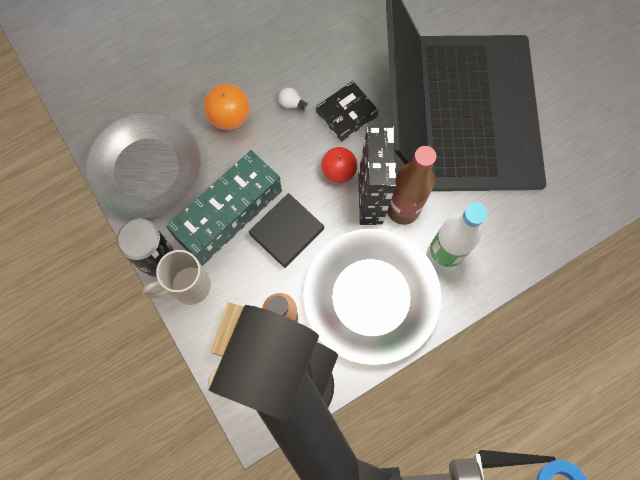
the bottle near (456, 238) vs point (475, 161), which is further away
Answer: point (475, 161)
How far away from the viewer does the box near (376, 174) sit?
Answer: 93.6 centimetres
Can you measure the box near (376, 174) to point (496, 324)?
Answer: 96.7 centimetres
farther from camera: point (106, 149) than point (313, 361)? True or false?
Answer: true
